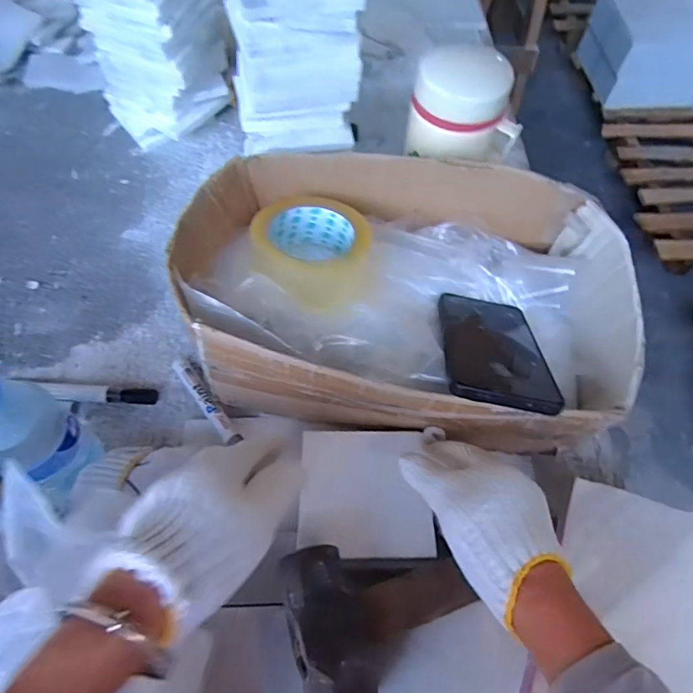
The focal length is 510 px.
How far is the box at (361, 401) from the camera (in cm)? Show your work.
Edges: (168, 257), (644, 331)
Actual size ≈ 44.5 cm
Apparent size = √((644 − 168)² + (331 − 257)²) = 482 px
Distance from the camera = focal length × actual size / apparent size = 510 × 44.5 / 482 = 47.1 cm
